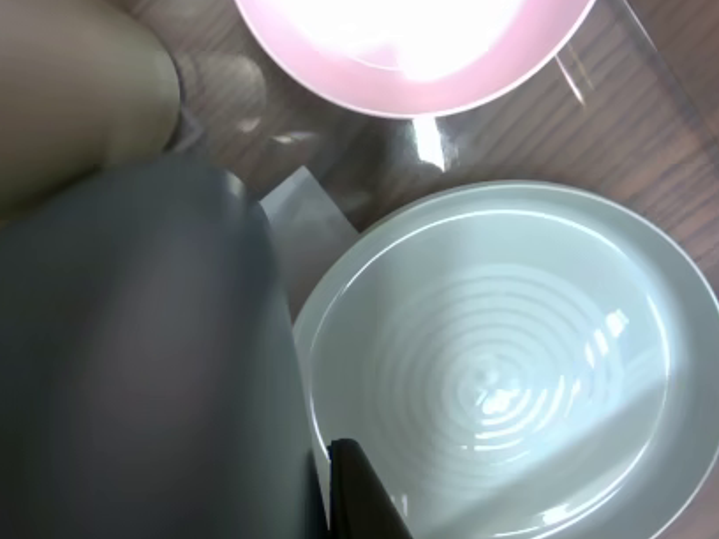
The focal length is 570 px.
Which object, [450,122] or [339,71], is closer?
[339,71]

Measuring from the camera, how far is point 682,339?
0.255m

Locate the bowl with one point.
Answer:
(418, 7)

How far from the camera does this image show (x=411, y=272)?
0.247m

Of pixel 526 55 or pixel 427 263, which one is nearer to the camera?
pixel 526 55

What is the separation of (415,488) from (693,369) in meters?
0.134

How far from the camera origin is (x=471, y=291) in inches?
9.97

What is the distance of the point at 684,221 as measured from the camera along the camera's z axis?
0.868 ft

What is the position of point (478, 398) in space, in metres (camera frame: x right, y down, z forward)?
(0.054, 0.059, 0.267)

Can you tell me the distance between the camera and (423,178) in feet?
0.848

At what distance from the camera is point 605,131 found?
254mm

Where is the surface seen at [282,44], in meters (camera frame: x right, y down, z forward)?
(-0.026, -0.074, 0.186)

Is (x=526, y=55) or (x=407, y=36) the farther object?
(x=407, y=36)

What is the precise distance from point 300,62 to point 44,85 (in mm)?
86

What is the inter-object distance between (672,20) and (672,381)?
15.4 cm

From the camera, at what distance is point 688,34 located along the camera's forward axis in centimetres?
24.4

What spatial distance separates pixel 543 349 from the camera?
0.261m

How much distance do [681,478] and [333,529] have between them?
0.239 metres
